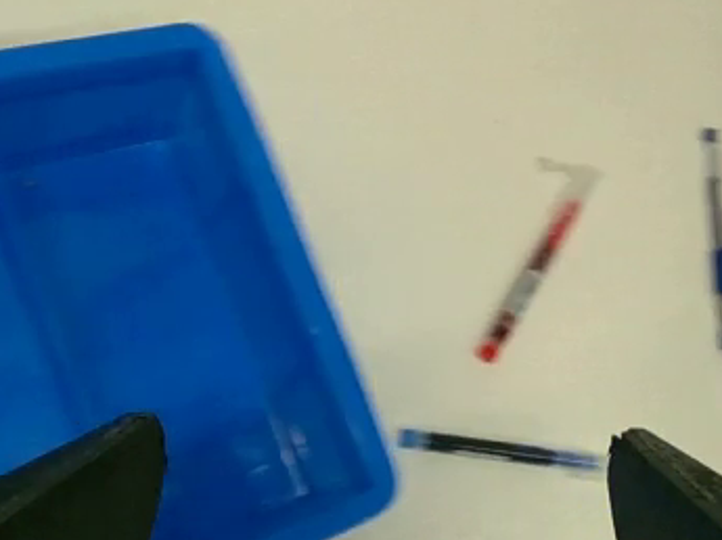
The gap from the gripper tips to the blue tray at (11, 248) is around 0.26 meters.
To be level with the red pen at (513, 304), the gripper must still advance 0.22 meters.
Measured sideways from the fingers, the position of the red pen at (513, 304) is 0.06 meters to the right.
